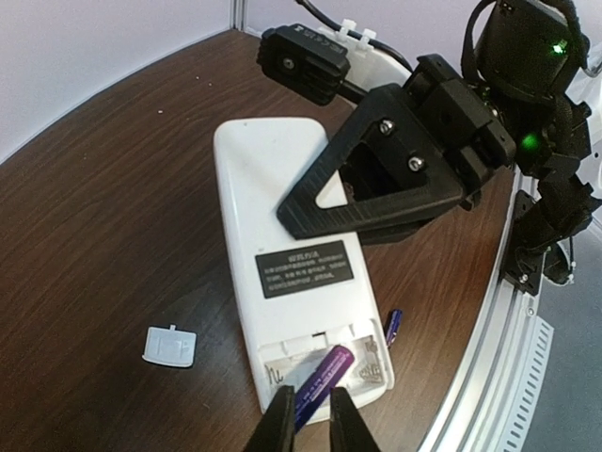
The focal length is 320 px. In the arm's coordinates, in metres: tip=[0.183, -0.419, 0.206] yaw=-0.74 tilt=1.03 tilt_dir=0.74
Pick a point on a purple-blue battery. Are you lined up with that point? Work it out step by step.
Purple-blue battery: pixel (314, 391)
Going straight down, the gripper lands at: (308, 402)
Gap right in the image ≈ 0.002 m
Gap up in the image ≈ 0.003 m
Image right, in the arm's axes = (cos(yaw), sin(yaw)) = (cos(-0.74), sin(-0.74)) = (0.738, -0.674)
Image up, in the arm's axes = (-sin(yaw), cos(yaw)) = (0.674, 0.738)
Move = gap right × image right + gap up × image up = 0.002 × (0.738, -0.674) + 0.003 × (0.674, 0.738) = (0.003, 0.001) m
New position = tip + move = (0.183, -0.419) + (0.003, 0.001) = (0.186, -0.418) m
Length of the move = √(0.003² + 0.001²) = 0.003 m
Lined up (within 0.02 m)? 0.003 < 0.02, so yes
